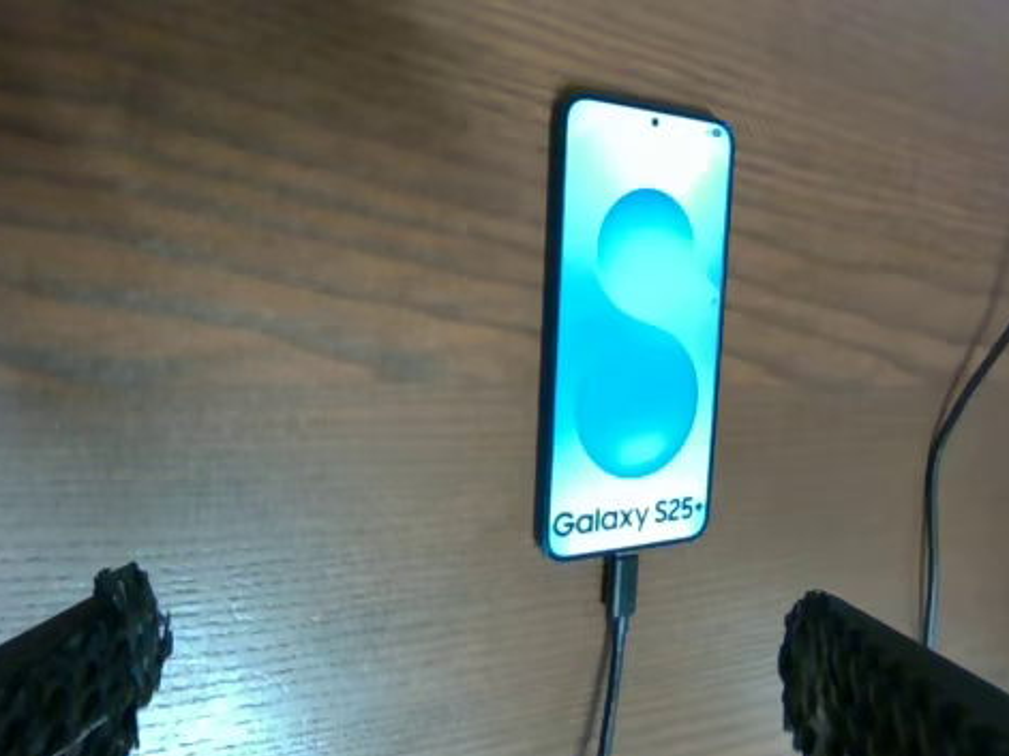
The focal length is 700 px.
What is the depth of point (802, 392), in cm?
30.2
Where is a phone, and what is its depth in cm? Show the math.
Position in the image: (641, 174)
Edge pixels: (619, 551), (645, 102)
Span in pixels = √((645 − 619)² + (551 − 102)²) = 450 px
Real span ≈ 15.8 cm
Distance = focal length × real span ÷ span in pixels = 700 × 15.8 ÷ 450 = 24.6 cm
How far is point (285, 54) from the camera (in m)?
0.190
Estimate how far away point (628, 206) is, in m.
0.238
